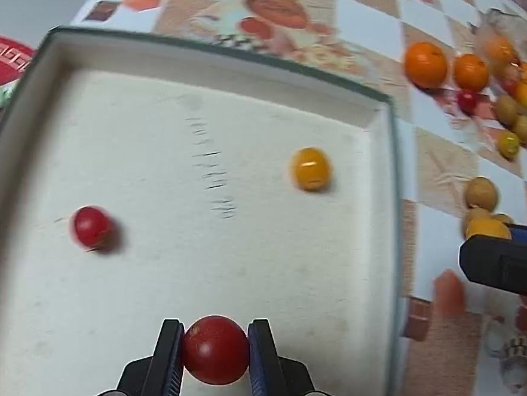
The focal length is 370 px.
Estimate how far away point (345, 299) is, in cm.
19.0
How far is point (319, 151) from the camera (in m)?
0.194
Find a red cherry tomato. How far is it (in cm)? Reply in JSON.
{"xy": [216, 349], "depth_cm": 10.7}
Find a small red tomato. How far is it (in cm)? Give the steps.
Position in the image: (92, 227)
Endpoints: (80, 243), (101, 210)
Size in pixels = √((101 - 80)² + (243 - 210)²) = 39 px
True size ≈ 1.8 cm
Distance = focal length × true size / size in pixels = 370 × 1.8 / 39 = 17.1 cm
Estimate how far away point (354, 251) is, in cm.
19.9
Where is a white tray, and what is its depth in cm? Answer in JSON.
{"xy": [357, 97], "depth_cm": 20.2}
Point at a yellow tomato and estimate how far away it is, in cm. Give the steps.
Position in the image: (310, 168)
Endpoints: (311, 147), (311, 192)
Size in pixels = 192 - 147 = 45 px
True size ≈ 2.4 cm
Distance = focal length × true size / size in pixels = 370 × 2.4 / 45 = 19.7 cm
